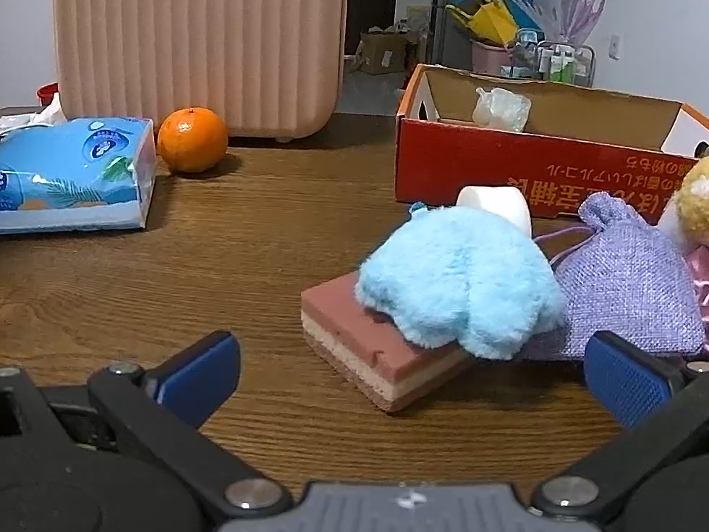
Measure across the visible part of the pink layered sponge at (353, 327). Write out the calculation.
Real size ≈ 7.8 cm
Edge pixels: (304, 291), (435, 389)
Size in pixels = √((435 - 304)² + (389 - 291)²) = 164 px
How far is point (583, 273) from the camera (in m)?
0.272
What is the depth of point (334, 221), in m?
0.400
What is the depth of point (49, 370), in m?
0.222
